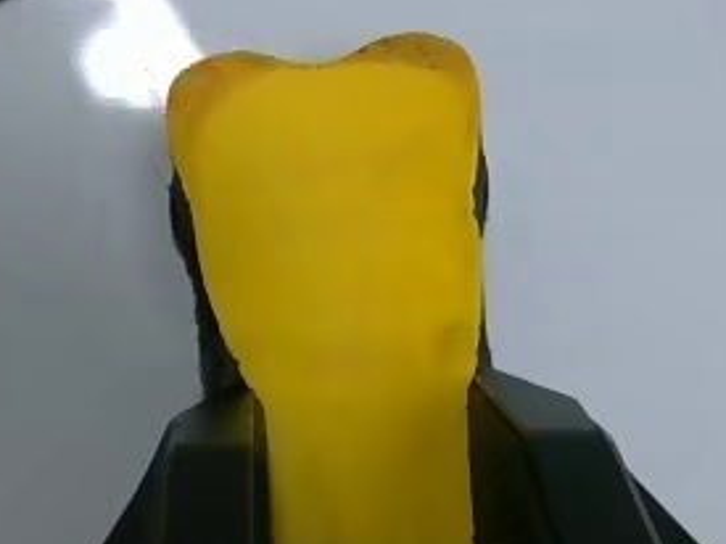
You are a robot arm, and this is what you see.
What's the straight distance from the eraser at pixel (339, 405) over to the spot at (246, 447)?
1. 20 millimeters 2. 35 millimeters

1

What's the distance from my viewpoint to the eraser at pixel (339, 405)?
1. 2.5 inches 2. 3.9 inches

2

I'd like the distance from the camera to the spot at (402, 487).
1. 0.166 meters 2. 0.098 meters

2

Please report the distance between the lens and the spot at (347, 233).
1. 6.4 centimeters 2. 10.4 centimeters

2

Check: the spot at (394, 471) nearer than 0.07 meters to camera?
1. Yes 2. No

2

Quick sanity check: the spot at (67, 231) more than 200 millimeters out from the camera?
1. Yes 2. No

2

